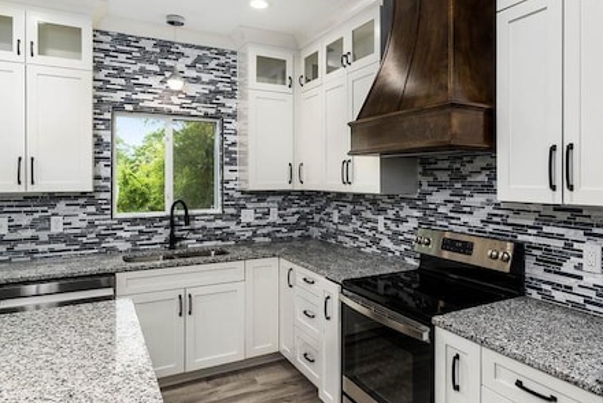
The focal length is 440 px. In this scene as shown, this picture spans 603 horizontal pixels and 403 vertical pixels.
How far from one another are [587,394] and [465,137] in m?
1.08

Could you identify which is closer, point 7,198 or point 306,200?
point 7,198

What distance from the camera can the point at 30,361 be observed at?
4.85 feet

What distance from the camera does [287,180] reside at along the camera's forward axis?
3.85 m

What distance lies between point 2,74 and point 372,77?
2340 mm

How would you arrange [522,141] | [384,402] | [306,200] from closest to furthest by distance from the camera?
[522,141] < [384,402] < [306,200]

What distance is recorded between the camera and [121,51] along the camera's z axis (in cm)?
357

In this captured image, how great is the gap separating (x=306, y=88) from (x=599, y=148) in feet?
8.23

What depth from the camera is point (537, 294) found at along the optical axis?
204 cm

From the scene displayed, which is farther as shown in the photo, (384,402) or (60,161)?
(60,161)

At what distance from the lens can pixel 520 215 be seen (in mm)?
2122

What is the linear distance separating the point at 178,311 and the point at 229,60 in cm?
212

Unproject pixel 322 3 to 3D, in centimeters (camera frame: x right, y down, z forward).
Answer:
(15, -137, 304)

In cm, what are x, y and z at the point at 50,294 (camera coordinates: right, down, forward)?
(-150, 56, 289)

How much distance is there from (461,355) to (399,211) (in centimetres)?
143

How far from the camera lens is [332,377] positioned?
273cm

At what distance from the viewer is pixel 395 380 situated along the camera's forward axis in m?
2.10

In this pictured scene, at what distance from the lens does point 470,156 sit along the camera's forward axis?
2419 millimetres

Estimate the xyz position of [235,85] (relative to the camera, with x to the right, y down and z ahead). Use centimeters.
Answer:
(-57, -102, 395)

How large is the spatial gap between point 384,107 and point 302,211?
2055 millimetres

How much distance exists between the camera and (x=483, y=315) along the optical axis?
182 cm

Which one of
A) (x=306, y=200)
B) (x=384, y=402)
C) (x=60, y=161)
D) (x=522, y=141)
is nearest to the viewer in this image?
(x=522, y=141)
